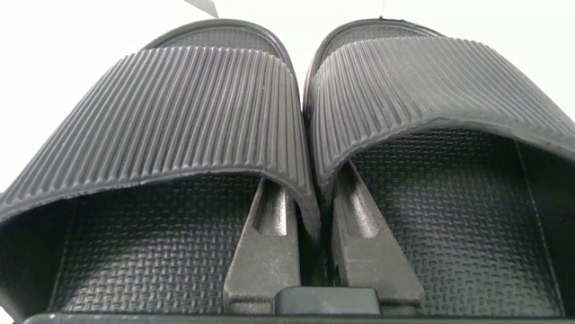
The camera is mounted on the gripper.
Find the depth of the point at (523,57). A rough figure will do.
It's roughly 38 centimetres from the lens.
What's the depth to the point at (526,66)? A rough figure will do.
Looks like 37 centimetres.
